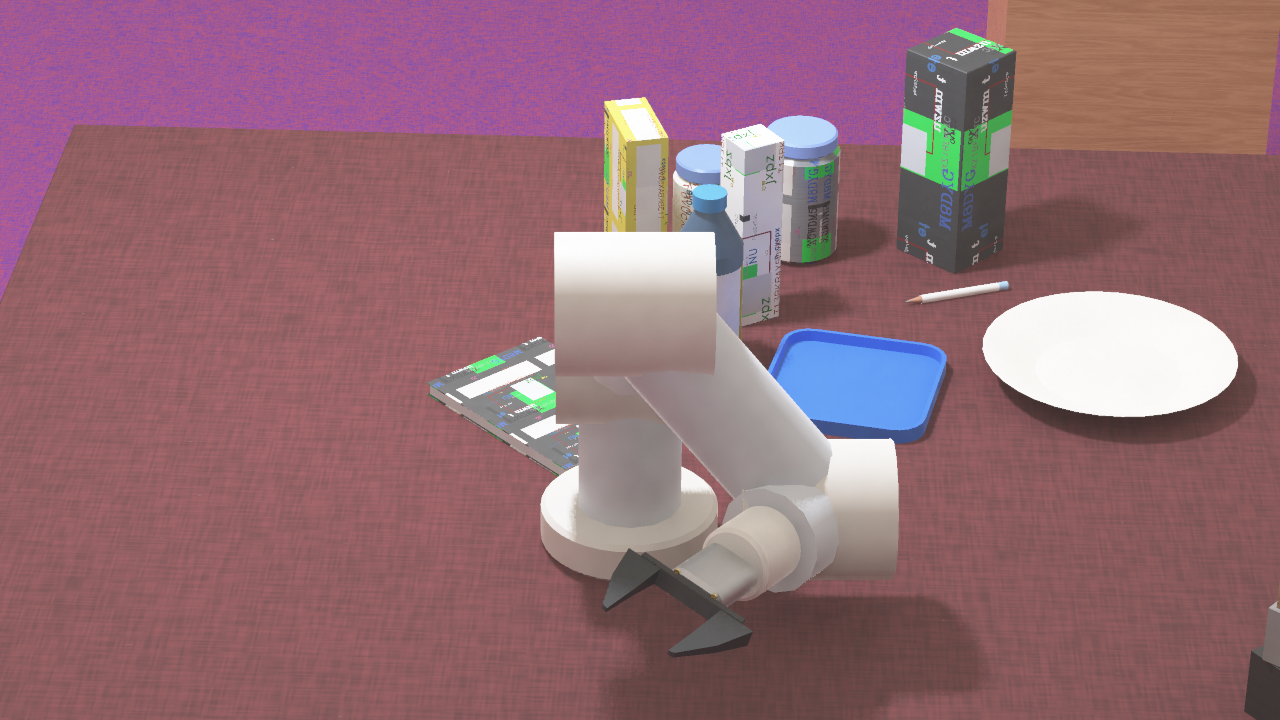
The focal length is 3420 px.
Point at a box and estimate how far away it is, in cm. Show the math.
Location: (955, 149)
Edges: (946, 270), (962, 30)
Size in the image = sqrt((962 - 946)^2 + (270 - 30)^2) = 241 px
True size ≈ 22.2 cm
Distance = focal length * true size / size in the image = 3420 * 22.2 / 241 = 315.0 cm
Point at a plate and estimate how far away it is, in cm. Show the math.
Location: (1110, 354)
Edges: (983, 345), (1237, 362)
Size in the image = sqrt((1237 - 983)^2 + (362 - 345)^2) = 255 px
True size ≈ 22.2 cm
Distance = focal length * true size / size in the image = 3420 * 22.2 / 255 = 297.7 cm
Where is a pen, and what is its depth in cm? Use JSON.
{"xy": [960, 292], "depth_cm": 313.5}
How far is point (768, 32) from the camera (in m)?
5.291
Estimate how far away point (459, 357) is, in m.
3.034
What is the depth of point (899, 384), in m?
2.994
